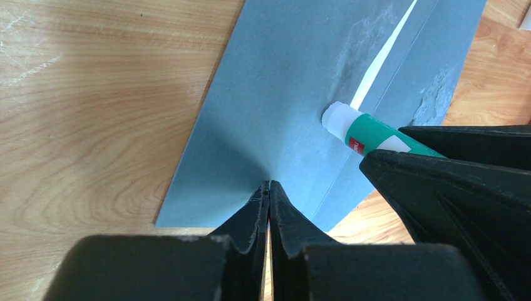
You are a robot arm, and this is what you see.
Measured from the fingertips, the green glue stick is 2.3 in away.
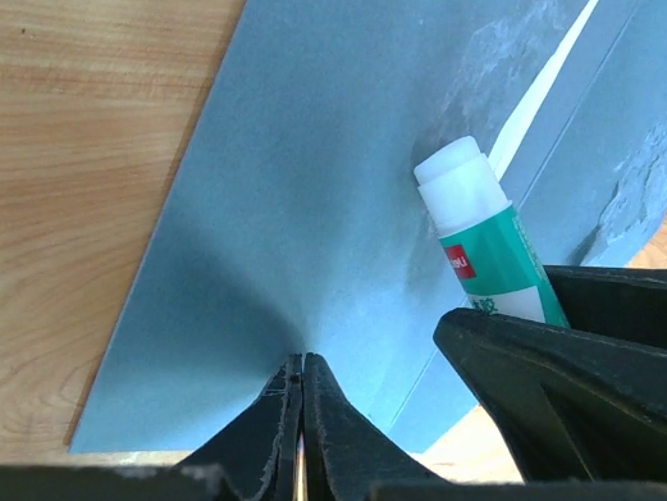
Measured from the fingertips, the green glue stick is 2.3 in away.
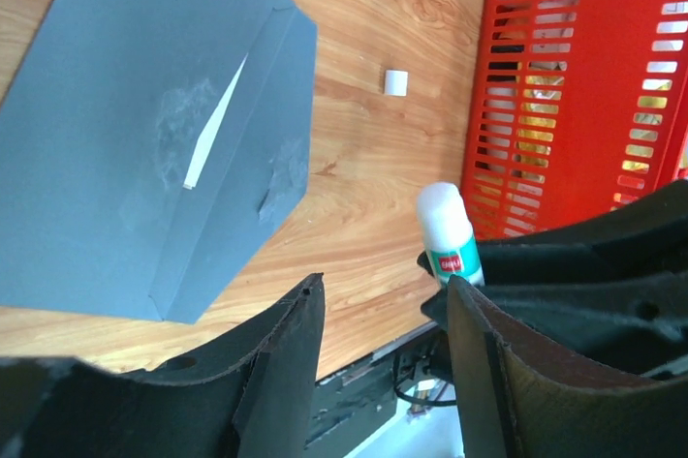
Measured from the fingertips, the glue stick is 1.1 in away.
